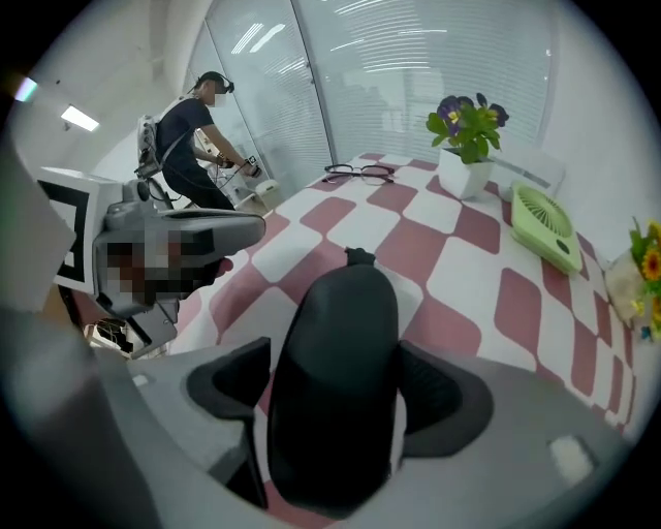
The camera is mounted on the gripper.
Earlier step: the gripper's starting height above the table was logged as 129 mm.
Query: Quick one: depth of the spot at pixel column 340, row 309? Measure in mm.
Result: 103 millimeters
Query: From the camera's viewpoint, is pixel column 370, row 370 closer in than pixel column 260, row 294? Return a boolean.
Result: true
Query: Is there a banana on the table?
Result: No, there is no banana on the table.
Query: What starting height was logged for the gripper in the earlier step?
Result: The logged starting height was 129 mm.
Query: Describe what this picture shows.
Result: A wrist or gripper camera looks over a table with a checked cloth holding a pair of glasses, a potted plant and a small fan, while a person wearing a backpack stands in the background.
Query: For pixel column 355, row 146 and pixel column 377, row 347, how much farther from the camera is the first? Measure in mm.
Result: 684 millimeters
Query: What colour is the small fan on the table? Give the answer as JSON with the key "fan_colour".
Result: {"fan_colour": "green"}
